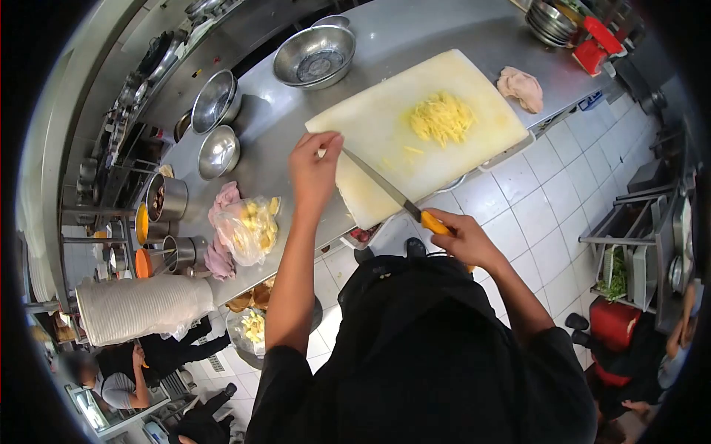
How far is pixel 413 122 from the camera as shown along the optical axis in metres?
0.46

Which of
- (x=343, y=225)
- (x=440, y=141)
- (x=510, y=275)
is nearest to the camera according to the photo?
(x=510, y=275)

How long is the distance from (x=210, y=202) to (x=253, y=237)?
325 millimetres

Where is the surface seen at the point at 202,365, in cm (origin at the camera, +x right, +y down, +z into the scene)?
(-171.2, 149.9, 163.5)

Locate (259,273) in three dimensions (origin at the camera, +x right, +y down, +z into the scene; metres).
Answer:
(-0.276, 0.129, 0.560)

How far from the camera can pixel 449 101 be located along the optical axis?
1.375 feet

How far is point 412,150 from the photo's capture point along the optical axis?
0.46 metres

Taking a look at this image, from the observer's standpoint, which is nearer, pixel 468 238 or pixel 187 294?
pixel 468 238

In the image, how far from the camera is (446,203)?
4.227 ft

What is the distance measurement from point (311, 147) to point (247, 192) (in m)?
0.39

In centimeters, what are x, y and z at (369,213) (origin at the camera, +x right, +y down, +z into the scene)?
(1.4, -2.5, 46.9)

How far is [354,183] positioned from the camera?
48.3 cm

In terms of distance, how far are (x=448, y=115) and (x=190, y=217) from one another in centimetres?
84.1

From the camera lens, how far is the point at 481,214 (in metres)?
1.24

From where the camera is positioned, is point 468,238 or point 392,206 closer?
point 468,238

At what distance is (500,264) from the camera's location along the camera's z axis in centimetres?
31.3

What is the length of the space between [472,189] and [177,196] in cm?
146.6

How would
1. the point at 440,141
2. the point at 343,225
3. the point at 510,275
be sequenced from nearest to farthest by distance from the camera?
the point at 510,275, the point at 440,141, the point at 343,225

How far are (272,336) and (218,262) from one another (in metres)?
0.38

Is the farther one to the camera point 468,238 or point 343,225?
point 343,225

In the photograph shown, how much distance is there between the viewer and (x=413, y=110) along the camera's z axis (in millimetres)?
463

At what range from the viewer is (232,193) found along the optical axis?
0.56 metres

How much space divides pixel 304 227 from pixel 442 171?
305mm
